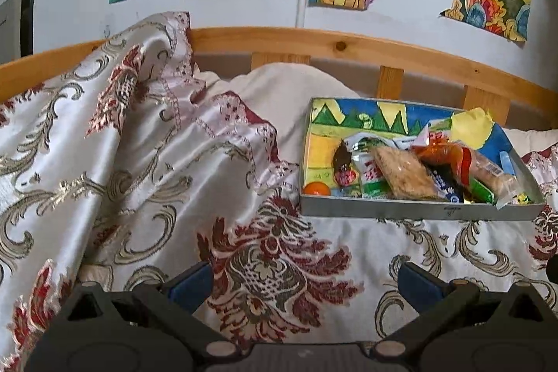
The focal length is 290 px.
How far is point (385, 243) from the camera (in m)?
0.295
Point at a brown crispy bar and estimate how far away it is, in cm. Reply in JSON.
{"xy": [405, 174], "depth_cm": 33.7}
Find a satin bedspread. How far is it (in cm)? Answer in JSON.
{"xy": [110, 166], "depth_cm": 23.0}
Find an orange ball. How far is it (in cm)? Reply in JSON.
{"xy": [318, 189], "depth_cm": 33.9}
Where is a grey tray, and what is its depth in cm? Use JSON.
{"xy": [421, 212], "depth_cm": 32.1}
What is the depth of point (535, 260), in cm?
26.2
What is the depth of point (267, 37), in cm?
51.1
